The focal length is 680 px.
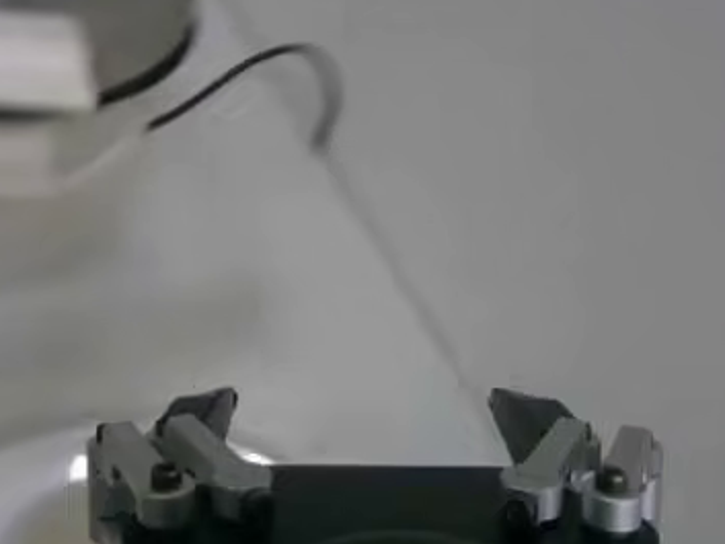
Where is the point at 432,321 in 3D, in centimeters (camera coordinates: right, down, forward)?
(5.2, 3.7, 51.8)

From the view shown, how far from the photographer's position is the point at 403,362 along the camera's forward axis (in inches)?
19.05

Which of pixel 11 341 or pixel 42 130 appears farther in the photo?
pixel 11 341

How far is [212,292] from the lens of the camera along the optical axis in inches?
17.44

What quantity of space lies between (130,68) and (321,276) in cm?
21.7

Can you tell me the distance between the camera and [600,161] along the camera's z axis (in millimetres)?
443

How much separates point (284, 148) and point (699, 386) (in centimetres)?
34.2

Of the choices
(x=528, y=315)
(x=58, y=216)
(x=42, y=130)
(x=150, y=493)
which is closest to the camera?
(x=150, y=493)

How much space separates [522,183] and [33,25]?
1.115ft

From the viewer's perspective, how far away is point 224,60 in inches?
22.85

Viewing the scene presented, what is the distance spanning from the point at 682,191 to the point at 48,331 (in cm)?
37.3

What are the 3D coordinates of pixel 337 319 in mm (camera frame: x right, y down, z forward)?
(-18, 33, 478)

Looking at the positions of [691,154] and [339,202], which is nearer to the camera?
[691,154]

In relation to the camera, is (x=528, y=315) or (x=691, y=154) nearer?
(x=691, y=154)

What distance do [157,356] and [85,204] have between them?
0.381ft

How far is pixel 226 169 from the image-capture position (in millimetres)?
510

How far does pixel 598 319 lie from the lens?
0.454 m

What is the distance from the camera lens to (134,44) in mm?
308

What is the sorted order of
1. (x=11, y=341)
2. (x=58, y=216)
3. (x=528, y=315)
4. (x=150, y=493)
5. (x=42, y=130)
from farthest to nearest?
(x=528, y=315) > (x=58, y=216) > (x=11, y=341) > (x=42, y=130) > (x=150, y=493)

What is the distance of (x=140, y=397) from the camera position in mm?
382

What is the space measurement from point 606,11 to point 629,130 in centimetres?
7.9

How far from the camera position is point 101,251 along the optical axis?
0.422 meters

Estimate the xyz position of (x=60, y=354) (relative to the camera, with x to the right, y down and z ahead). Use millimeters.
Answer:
(-169, 46, 374)
